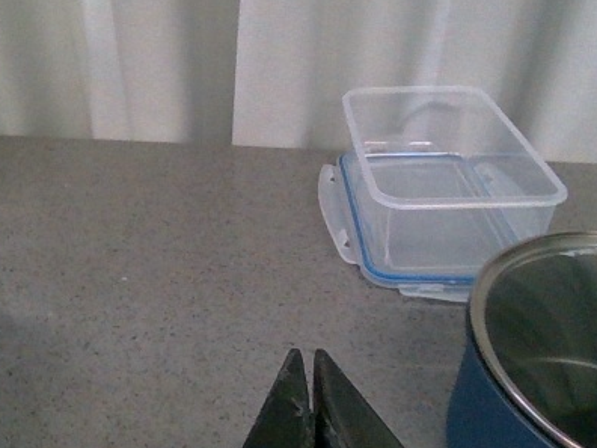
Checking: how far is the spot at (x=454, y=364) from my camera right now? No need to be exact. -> 38 cm
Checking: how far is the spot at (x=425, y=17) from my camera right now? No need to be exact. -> 56 cm
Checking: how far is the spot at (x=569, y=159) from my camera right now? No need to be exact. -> 64 cm
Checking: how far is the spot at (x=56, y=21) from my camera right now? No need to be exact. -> 56 cm
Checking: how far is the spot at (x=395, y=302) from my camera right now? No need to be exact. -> 42 cm
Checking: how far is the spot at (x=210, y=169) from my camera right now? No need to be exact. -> 57 cm
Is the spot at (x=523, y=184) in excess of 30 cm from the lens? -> yes
